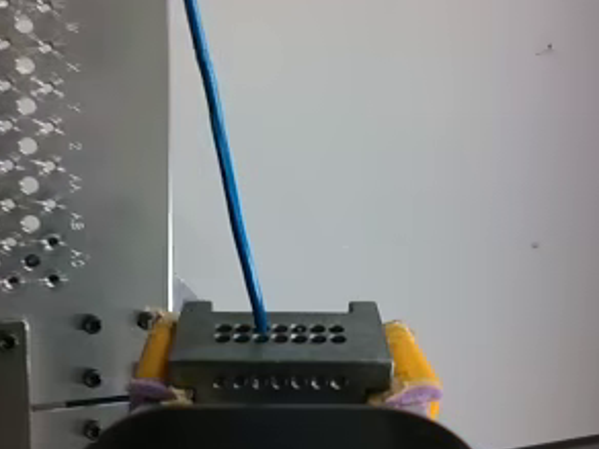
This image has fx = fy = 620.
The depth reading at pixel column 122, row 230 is 33 centimetres.
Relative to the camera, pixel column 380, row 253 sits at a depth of 43 centimetres.
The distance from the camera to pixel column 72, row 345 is 33 centimetres.
